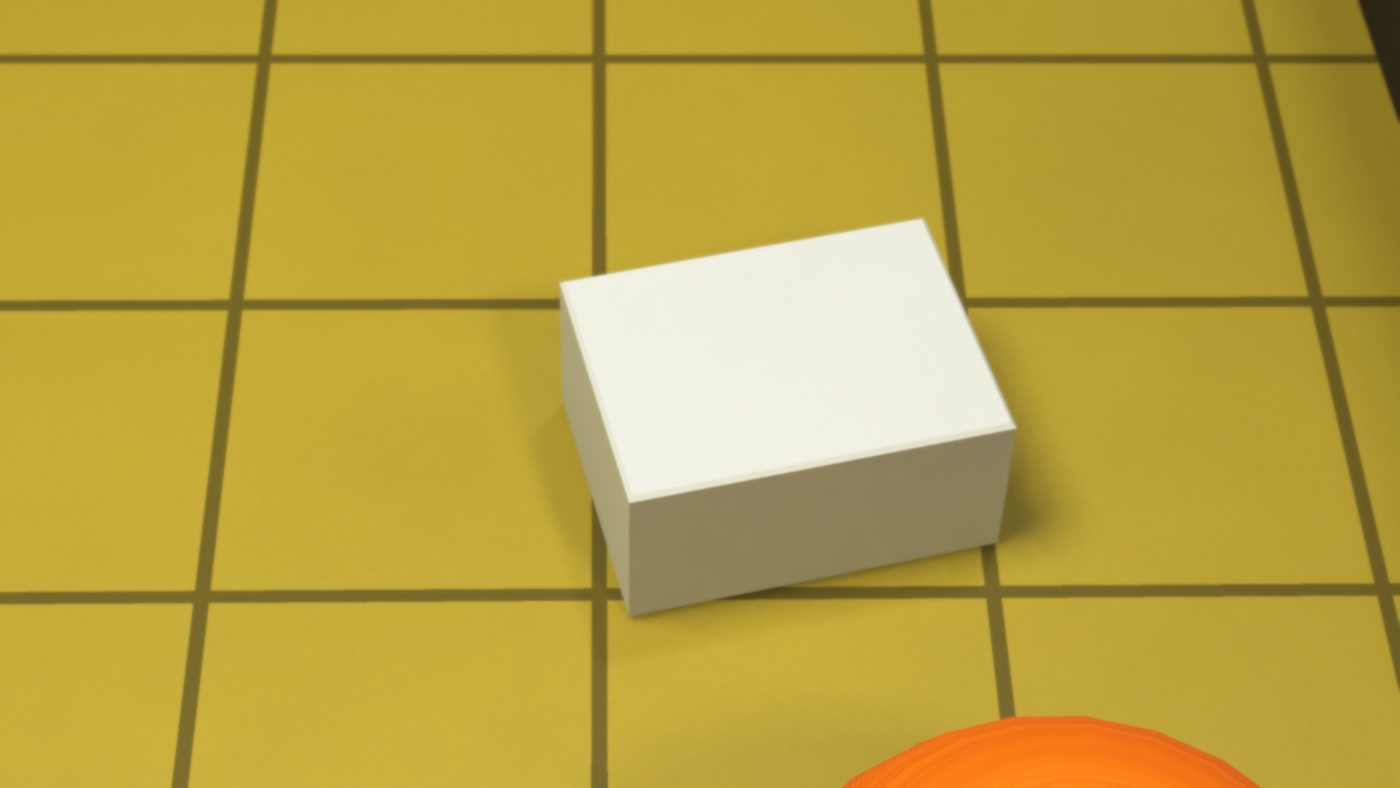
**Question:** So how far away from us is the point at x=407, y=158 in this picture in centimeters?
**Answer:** 38.9 centimeters

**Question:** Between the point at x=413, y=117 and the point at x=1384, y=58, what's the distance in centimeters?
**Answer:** 14.1 centimeters

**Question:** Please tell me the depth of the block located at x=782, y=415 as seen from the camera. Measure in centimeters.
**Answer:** 32.9 centimeters

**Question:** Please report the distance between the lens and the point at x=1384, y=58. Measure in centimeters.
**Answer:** 40.4 centimeters

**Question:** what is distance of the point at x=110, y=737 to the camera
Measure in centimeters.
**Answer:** 32.5 centimeters

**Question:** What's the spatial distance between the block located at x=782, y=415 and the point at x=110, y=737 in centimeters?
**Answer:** 8.8 centimeters

